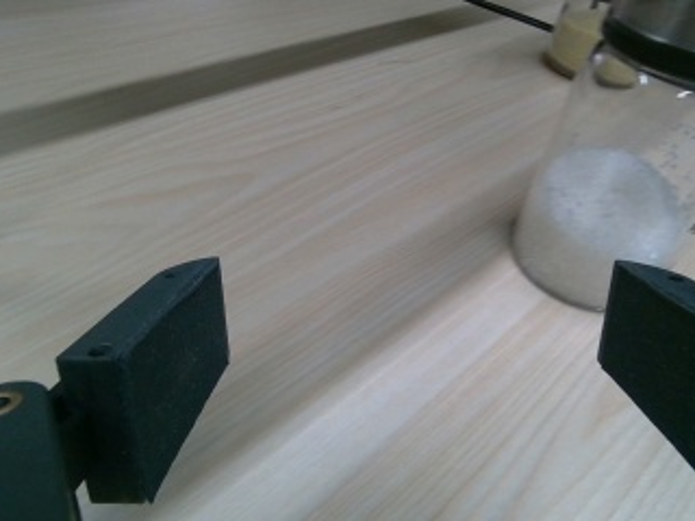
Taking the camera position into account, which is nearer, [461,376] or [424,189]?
[461,376]

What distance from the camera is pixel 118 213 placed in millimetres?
237

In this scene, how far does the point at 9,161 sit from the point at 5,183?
0.066 feet

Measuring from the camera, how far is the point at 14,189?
0.24 metres

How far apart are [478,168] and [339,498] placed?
0.714 feet

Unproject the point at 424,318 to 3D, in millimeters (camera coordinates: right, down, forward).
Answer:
(34, 25, 207)

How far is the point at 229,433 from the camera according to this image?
0.16 meters

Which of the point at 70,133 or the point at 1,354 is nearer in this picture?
the point at 1,354

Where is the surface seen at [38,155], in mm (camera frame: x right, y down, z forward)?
(-170, -58, 266)

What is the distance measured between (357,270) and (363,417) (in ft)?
0.24

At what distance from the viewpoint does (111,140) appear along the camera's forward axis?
0.925ft

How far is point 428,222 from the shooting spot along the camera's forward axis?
9.97 inches

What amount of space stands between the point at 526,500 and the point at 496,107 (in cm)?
29.4

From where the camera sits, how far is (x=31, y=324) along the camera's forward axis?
0.620ft

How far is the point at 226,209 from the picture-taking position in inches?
9.71

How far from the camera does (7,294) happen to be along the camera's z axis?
198 mm
